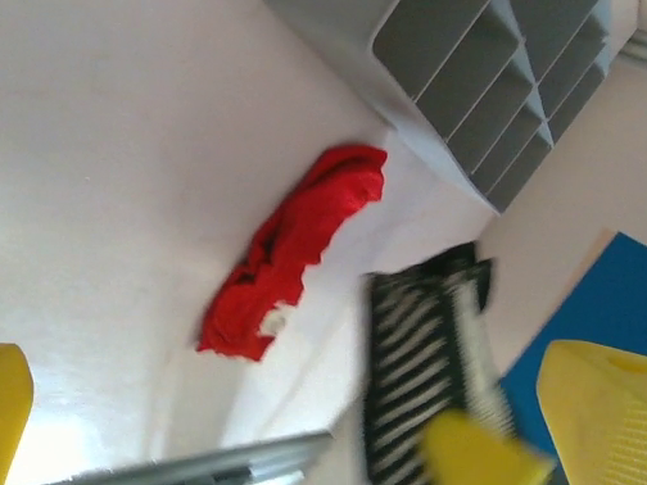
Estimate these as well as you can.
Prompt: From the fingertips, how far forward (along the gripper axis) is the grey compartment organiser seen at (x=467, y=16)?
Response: approximately 20.4 centimetres

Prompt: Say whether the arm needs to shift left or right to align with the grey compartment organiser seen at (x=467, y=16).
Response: right

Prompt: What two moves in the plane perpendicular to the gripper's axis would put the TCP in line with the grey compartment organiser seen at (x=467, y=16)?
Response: 9.7 centimetres to the right / 3.7 centimetres up

